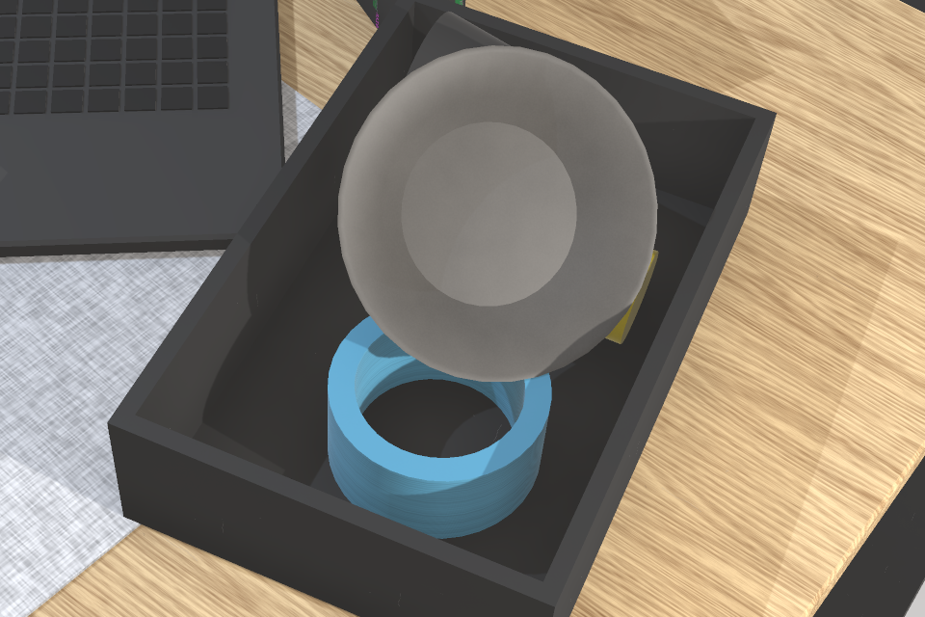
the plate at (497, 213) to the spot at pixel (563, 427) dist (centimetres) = 11.0
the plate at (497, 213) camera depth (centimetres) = 78.4
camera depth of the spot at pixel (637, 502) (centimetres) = 80.2
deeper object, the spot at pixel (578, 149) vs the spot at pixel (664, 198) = spot at pixel (664, 198)
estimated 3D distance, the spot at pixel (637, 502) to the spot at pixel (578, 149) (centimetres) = 16.4
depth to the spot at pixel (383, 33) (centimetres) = 87.2
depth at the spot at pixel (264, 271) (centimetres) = 81.5
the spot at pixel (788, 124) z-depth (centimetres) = 95.9
